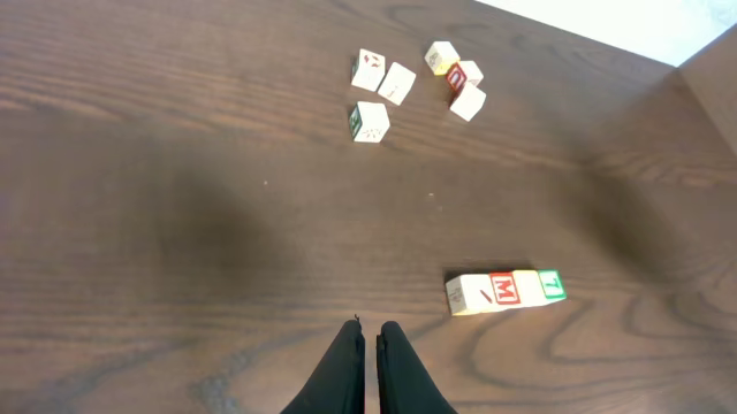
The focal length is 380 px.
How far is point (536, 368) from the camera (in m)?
0.35
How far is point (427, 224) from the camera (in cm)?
38.2
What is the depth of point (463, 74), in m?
0.47
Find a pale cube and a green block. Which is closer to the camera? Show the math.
Pale cube: pixel (397, 82), depth ≈ 41.8 cm
Green block: pixel (551, 281), depth ≈ 37.0 cm
Depths: 37.0 < 41.8
Closer: green block
